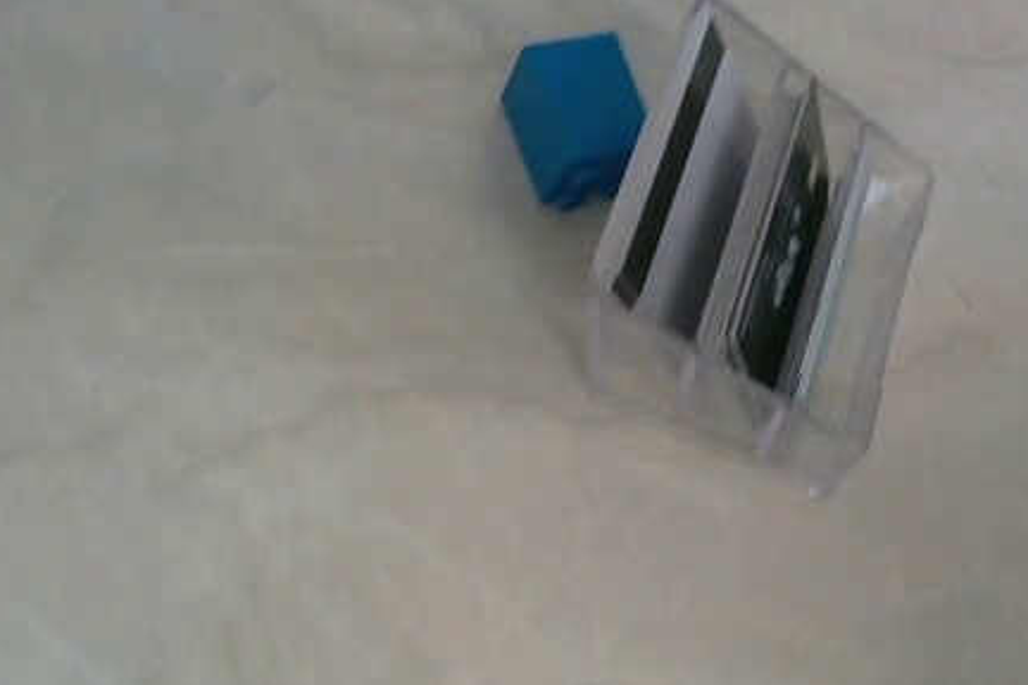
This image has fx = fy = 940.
(1) I'm curious how wide the blue block is. Use centimeters. Return JSON.
Solution: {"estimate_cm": 4.2}
(2) What's the camera's distance to the blue block in centimeters? Return JSON.
Solution: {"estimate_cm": 27.8}
